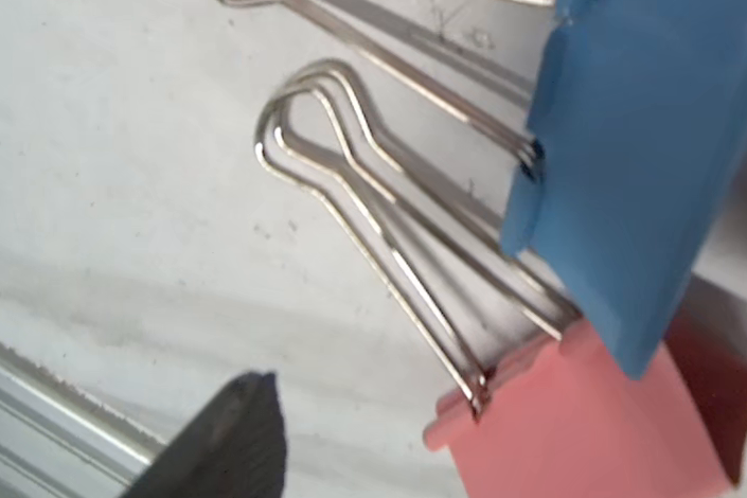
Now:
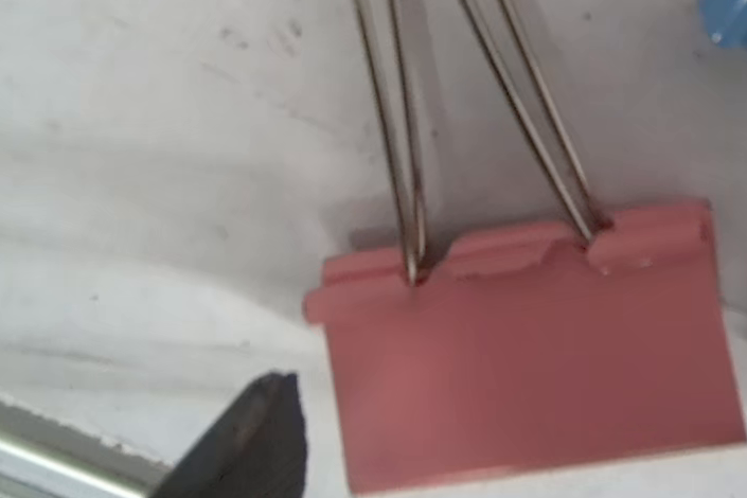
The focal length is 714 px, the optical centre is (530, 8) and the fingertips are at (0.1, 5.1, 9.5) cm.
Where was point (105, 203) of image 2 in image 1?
[218, 332]
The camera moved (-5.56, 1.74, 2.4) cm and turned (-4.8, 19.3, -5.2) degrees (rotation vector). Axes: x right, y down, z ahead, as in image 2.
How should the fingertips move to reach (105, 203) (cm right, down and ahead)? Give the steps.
In image 1: (218, 332)
Lens distortion: small
Without the rotation = (218, 332) rotated by (4.8, -19.3, 5.2) degrees = (-148, 285)
Parallax in x = -148 - 105 = -253 px
Pixels from centre = -148 - 530 = -678 px
Depth = (focal length * move right - pixels from centre * move ahead) / parallax = (714 * (-5.56) - (-678) * 2.4) / (-253) = (-3969.84 - (-1627.2)) / (-253) = -2342.64 / (-253) = 9.3 cm
Right of the camera = (x - centre x) * depth / focal length = (105 - 530) * 9.3 / 714 = -5.5 cm
Down from the camera = (y - centre y) * depth / focal length = (203 - 8) * 9.3 / 714 = 2.5 cm
From the fingertips = (right, down, depth) - fingertips = (-5.5, 2.5, 9.3) - (0.1, 5.1, 9.5) = (-5.6, -2.6, -0.2) cm
Would the fingertips close on that exact spot? no
